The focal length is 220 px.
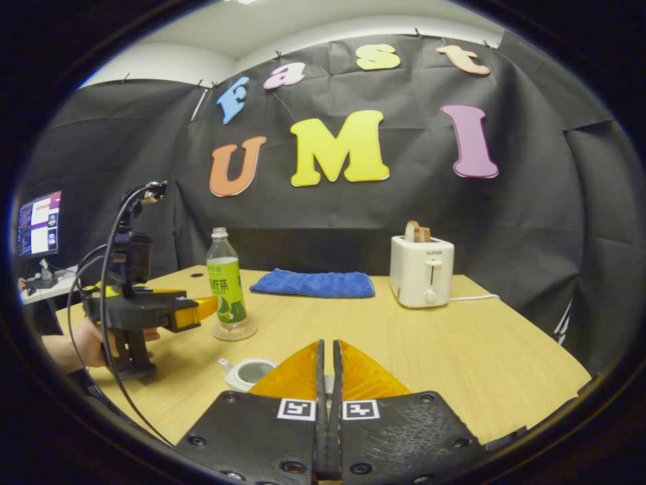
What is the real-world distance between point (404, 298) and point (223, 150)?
1.06 metres

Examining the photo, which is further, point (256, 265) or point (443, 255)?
point (256, 265)

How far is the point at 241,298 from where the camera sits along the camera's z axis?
0.36 metres

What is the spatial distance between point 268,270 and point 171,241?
68.1cm

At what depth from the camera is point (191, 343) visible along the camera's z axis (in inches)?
11.38

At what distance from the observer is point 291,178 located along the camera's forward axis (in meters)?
0.77

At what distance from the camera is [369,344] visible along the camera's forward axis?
1.027 feet

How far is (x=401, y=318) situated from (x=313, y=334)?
185 mm

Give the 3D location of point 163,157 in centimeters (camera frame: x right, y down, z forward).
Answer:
(-95.4, -57.3, 91.0)

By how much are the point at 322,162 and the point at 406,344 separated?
0.68 m

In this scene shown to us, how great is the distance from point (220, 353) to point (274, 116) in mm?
996

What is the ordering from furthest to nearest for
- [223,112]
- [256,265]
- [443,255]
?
[223,112] > [256,265] > [443,255]

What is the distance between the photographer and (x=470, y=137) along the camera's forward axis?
1.536ft

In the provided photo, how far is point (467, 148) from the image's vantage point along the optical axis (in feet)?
1.59

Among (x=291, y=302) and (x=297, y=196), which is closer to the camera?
(x=291, y=302)

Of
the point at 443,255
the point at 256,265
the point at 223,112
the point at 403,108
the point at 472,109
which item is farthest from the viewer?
the point at 223,112

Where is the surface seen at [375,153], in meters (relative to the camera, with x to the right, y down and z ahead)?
(0.169, -0.337, 0.641)

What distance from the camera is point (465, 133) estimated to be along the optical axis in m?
0.47

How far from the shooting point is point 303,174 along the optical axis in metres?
0.75

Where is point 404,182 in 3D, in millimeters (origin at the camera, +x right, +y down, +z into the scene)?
(250, -215, 611)

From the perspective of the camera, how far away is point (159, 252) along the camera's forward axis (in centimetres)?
92.8

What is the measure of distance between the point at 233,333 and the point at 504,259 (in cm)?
77.6

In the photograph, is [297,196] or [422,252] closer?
[422,252]
